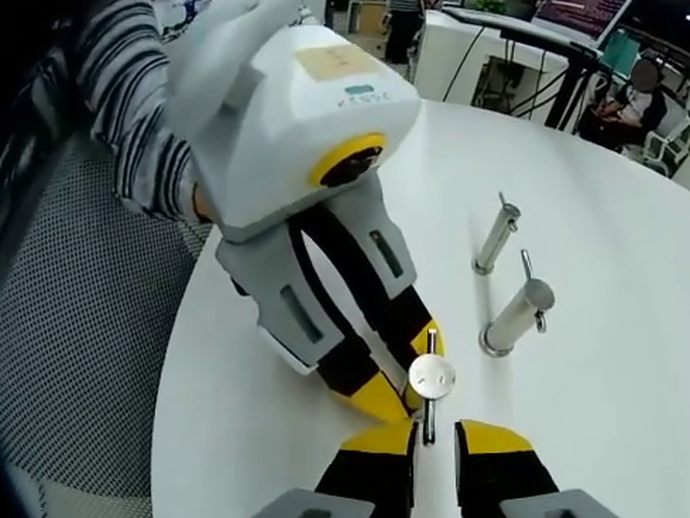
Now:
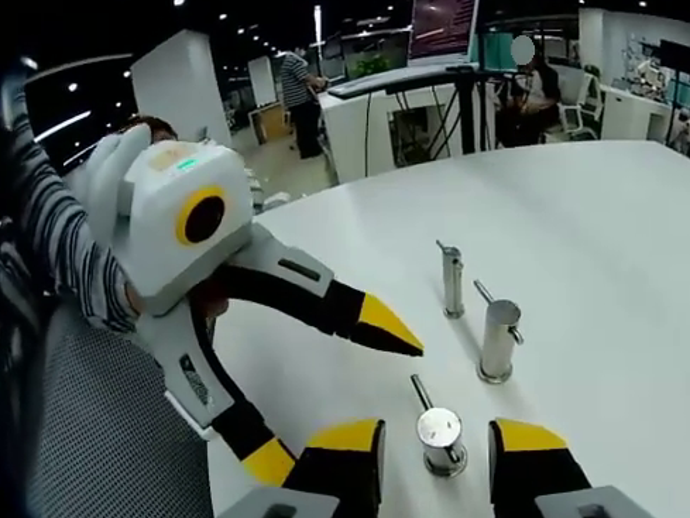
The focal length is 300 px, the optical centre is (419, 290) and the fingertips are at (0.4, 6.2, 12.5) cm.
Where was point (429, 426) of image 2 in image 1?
[421, 371]
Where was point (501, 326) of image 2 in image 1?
[530, 306]
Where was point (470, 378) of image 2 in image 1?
[472, 338]
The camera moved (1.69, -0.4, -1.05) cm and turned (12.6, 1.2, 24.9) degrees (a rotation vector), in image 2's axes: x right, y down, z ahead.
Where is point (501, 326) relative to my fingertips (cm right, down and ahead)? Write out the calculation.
In image 1: (530, 306)
Lens distortion: too large to triangulate
Depth by eye ≈ 15.8 cm
Right of the camera = (x − centre x) × depth ÷ focal length = (501 − 419) × 15.8 ÷ 300 = 4.3 cm
Down from the camera = (y − centre y) × depth ÷ focal length = (326 − 290) × 15.8 ÷ 300 = 1.9 cm
From the fingertips = (right, down, depth) − fingertips = (4.3, 1.9, 15.8) − (0.4, 6.2, 12.5) = (3.9, -4.3, 3.3) cm
Would closing now pinch that exact spot? no
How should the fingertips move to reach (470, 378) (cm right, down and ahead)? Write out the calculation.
In image 1: (472, 338)
Lens distortion: small
Without the rotation = (472, 338) rotated by (-12.6, -1.2, -24.9) degrees = (499, 379)
Disparity in x = 499 − 470 = 29 px
Pixels from centre = 499 − 419 = 80 px
Depth = (focal length × move right − pixels from centre × move ahead) ÷ disparity = (300 × 1.69 − 80 × (-1.05)) ÷ 29 = (507 − (-84)) ÷ 29 = 591 ÷ 29 = 20.4 cm
Right of the camera ≈ 3.6 cm
Down from the camera ≈ 6.3 cm
From the fingertips = (right, down, depth) − fingertips = (3.6, 6.3, 20.4) − (0.4, 6.2, 12.5) = (3.2, 0.1, 7.9) cm
Would closing now pinch that exact spot? no
